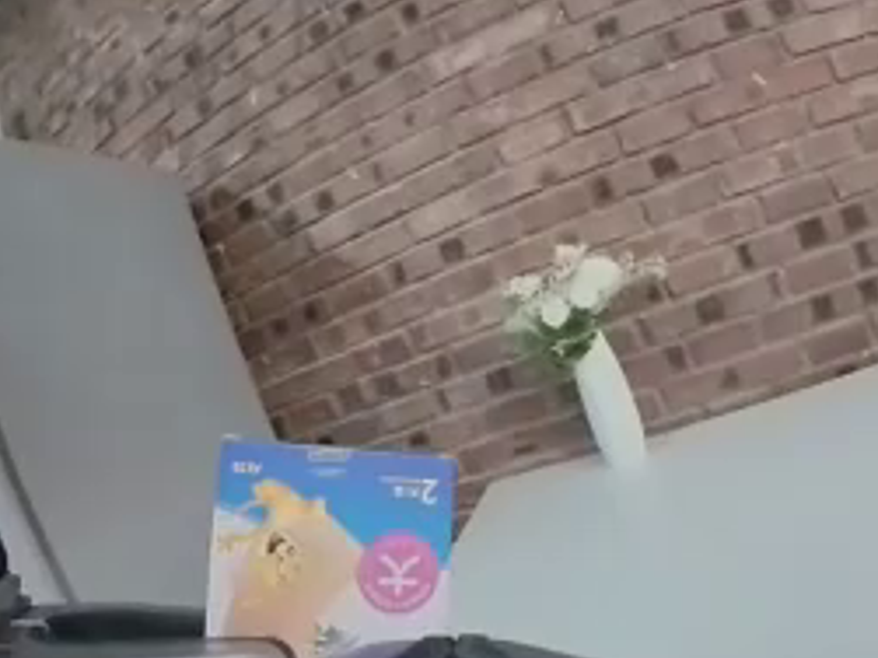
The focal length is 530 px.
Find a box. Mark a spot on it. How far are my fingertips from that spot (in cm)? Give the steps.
Where the fingertips would meet: pixel (429, 644), depth ≈ 10.7 cm
Box: pixel (330, 544), depth ≈ 18.4 cm
Ahead = object depth − fingertip depth = 18.4 − 10.7 = 7.7 cm
Right of the fingertips ≈ -4.0 cm
Down from the fingertips ≈ 0.1 cm
Straight-line distance = √(ahead² + right² + down²) = √(7.7² + (-4.0)² + 0.1²) = 8.7 cm
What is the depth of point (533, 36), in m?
0.734
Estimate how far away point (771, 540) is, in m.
0.442
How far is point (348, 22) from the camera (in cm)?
79.8
